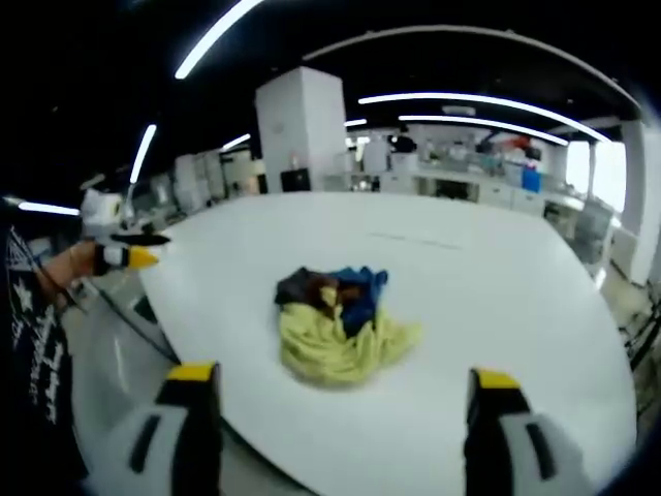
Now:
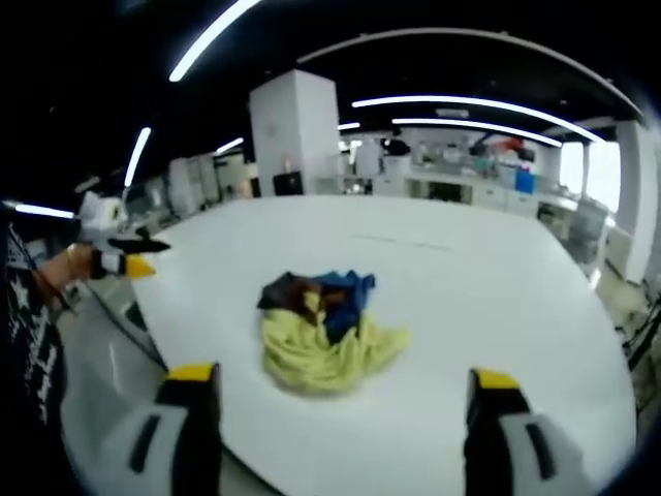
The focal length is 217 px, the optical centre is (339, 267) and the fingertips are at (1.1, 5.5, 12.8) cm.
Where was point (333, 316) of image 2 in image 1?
[350, 310]
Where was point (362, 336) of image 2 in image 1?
[378, 329]
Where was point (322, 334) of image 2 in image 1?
[339, 327]
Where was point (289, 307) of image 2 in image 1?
[307, 301]
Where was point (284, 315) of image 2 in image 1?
[302, 309]
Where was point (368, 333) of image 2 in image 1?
[383, 327]
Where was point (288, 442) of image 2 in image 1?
[307, 434]
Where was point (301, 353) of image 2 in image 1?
[319, 346]
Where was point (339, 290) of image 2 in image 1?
[354, 286]
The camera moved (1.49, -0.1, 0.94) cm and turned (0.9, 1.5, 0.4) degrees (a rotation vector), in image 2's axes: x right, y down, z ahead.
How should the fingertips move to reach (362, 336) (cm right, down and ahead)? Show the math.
In image 1: (378, 329)
Lens distortion: too large to triangulate
Depth ~ 25.9 cm
Right of the camera ~ 2.8 cm
Down from the camera ~ 8.5 cm
From the fingertips = (right, down, depth) - fingertips = (2.8, 8.5, 25.9) - (1.1, 5.5, 12.8) = (1.7, 3.0, 13.1) cm
Between the fingers? no
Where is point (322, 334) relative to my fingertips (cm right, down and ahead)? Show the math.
In image 1: (339, 327)
Lens distortion: small
With the camera's turn undone = (339, 327) rotated by (-0.9, -1.5, -0.4) degrees = (334, 331)
Shift in x = 334 - 322 = 12 px
Pixels from centre = 334 - 339 = -5 px
Depth = (focal length * move right - pixels from centre * move ahead) / shift = (217 * 1.49 - (-5) * 0.94) / 12 = (323.33 - (-4.7)) / 12 = 328.03 / 12 = 27.3 cm
Right of the camera ~ -2.2 cm
Down from the camera ~ 8.7 cm
From the fingertips = (right, down, depth) - fingertips = (-2.2, 8.7, 27.3) - (1.1, 5.5, 12.8) = (-3.3, 3.2, 14.5) cm
Between the fingers? no
